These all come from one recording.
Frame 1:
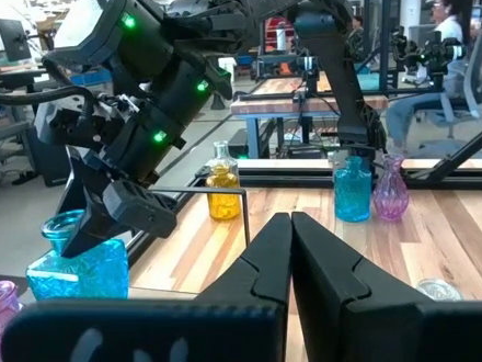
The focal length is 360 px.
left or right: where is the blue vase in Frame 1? right
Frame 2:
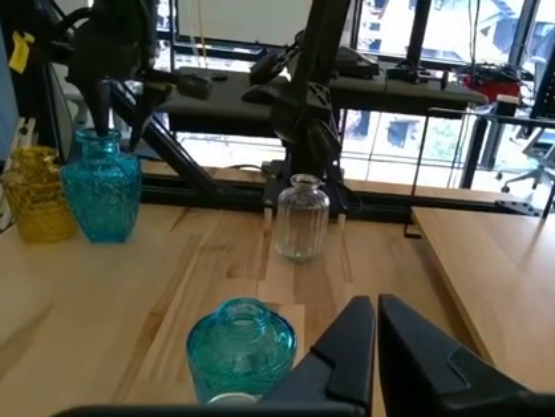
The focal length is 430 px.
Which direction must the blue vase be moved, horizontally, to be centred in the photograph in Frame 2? right
